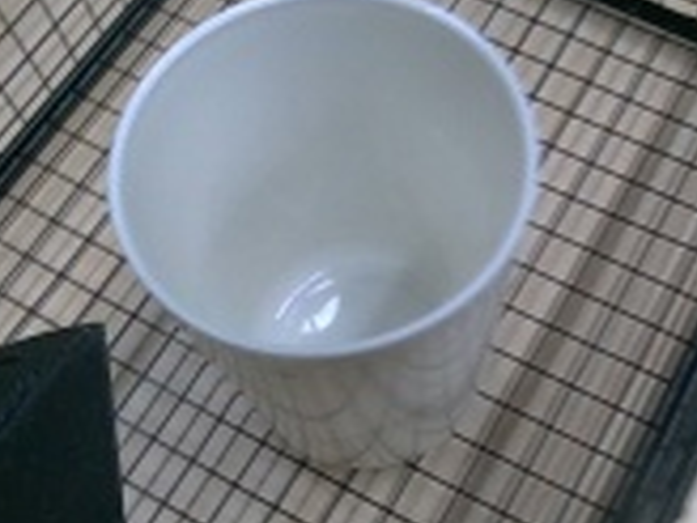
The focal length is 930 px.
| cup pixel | <320, 223> |
